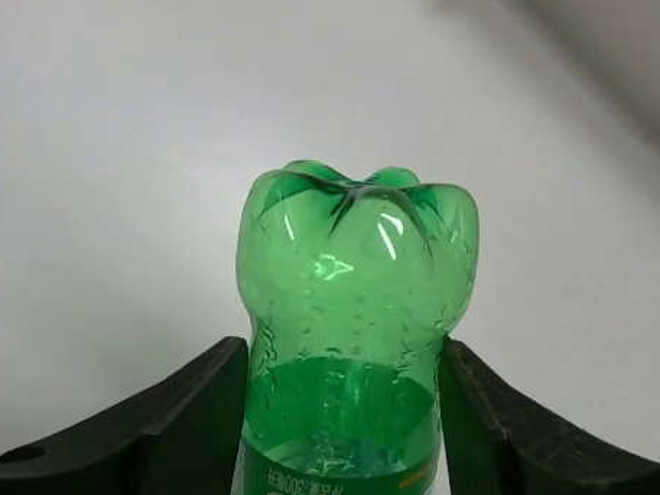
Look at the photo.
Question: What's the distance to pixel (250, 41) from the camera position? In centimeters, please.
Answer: 44 cm.

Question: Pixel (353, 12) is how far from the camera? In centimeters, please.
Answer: 47 cm.

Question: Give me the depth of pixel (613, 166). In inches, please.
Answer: 21 in.

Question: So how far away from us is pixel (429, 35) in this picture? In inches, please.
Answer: 19 in.

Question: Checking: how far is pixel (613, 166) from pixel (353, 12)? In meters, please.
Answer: 0.28 m.

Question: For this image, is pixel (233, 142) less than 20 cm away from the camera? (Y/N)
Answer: N.

